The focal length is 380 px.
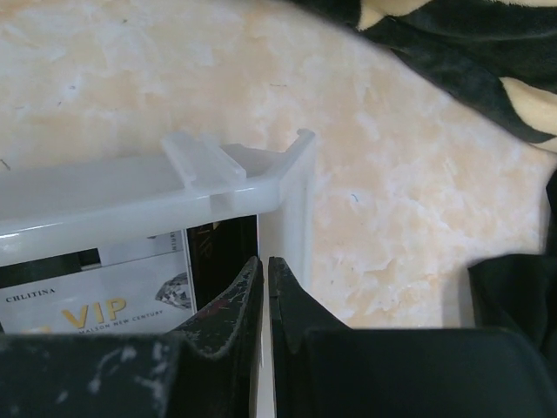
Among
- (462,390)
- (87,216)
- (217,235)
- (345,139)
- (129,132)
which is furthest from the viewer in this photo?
(345,139)

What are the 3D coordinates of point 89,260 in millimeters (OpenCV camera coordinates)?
(-78, 21, 153)

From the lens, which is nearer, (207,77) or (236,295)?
(236,295)

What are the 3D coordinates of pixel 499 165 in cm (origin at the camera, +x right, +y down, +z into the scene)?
(19.2, -3.8, 32.4)

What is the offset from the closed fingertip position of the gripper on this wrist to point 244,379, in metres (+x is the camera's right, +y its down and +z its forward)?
(-0.004, 0.020, -0.058)

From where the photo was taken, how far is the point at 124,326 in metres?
0.174

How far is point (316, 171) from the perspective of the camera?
0.856ft

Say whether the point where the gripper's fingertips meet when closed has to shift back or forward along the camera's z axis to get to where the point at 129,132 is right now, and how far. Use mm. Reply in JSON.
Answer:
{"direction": "forward", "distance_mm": 74}

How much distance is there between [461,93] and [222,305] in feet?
0.963

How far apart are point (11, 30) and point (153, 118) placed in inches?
3.52

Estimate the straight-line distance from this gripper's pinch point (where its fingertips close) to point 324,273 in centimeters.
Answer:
10.9

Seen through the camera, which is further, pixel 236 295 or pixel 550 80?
pixel 550 80

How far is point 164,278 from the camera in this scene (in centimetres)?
17.1

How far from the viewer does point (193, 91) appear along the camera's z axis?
9.48 inches

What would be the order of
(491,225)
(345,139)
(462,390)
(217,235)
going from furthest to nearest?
(491,225) > (345,139) > (217,235) > (462,390)

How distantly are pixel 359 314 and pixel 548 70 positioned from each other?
21.9 centimetres

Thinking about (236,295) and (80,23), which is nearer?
(236,295)

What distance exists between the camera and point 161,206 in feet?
0.338

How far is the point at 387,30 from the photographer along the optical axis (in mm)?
273

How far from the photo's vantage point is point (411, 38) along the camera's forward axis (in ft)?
0.903

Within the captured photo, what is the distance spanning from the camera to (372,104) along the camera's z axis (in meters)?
0.288

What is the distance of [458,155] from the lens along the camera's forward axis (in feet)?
1.016

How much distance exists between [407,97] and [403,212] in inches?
3.73

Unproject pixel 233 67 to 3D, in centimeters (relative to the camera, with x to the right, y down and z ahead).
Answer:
(-3.0, -9.5, 25.3)

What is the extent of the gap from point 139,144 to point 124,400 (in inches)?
8.36

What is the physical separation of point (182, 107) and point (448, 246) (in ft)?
0.719

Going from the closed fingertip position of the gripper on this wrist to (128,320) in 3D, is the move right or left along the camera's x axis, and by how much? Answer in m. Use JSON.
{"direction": "left", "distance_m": 0.065}
